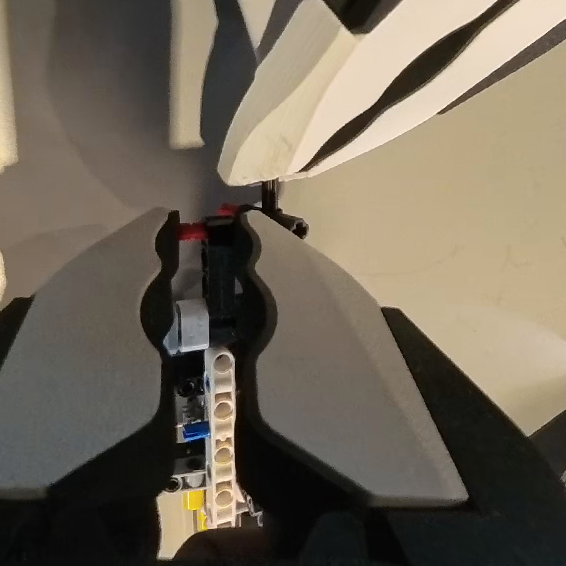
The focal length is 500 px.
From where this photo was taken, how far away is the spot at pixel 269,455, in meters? 0.07 meters.
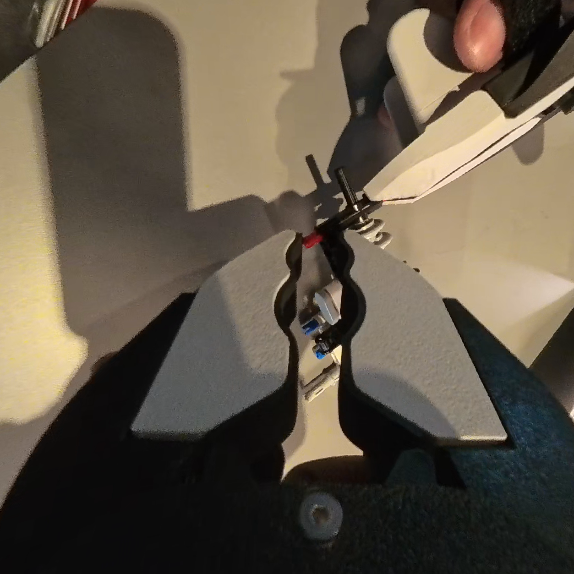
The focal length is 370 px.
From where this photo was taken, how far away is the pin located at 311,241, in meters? 0.14 meters.
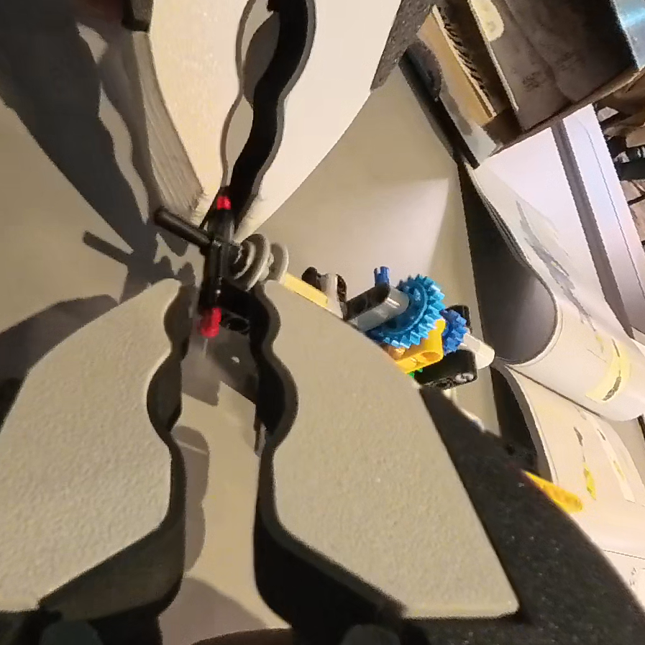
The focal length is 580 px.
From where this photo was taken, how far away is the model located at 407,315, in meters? 0.17 meters.
